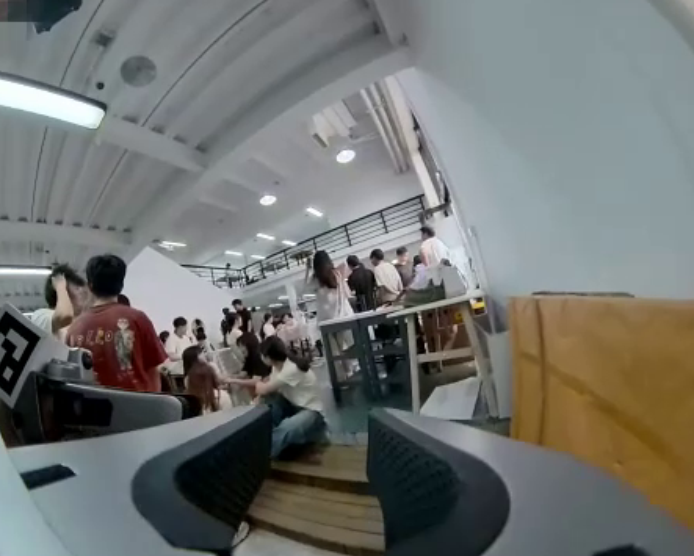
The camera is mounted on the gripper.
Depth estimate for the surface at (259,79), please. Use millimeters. Around 1361 mm.
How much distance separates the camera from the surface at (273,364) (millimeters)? Looks like 1603 mm.
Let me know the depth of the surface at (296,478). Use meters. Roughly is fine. 1.13 m or so.
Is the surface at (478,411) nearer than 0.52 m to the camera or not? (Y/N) N
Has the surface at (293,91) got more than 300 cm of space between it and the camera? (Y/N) N
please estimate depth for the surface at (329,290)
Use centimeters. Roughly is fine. Around 236 cm.
